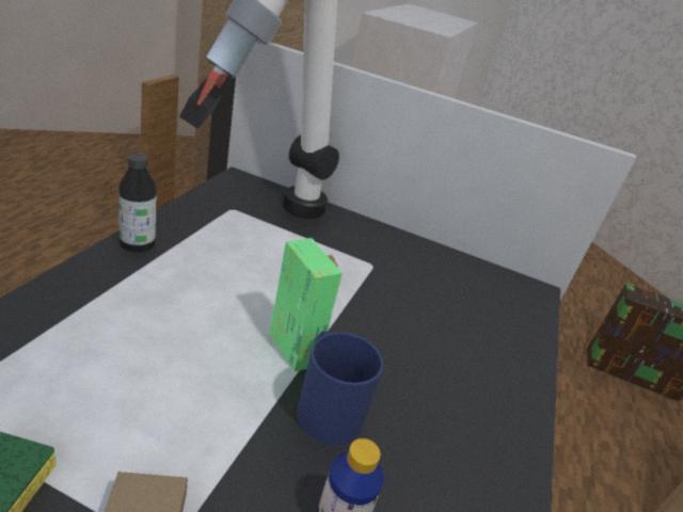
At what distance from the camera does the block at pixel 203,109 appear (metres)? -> Roughly 0.771 meters from the viewpoint.
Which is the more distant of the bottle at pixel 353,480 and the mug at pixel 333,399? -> The mug is the farther one.
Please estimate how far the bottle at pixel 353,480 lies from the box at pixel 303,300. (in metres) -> ~0.245 meters
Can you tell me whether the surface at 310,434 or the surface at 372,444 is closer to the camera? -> The surface at 372,444, by the look of it.
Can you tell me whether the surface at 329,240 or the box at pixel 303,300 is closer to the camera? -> The box at pixel 303,300 is in front.
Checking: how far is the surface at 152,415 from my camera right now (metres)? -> 0.637 meters, roughly.
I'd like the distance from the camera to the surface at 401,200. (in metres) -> 1.136 meters or so.
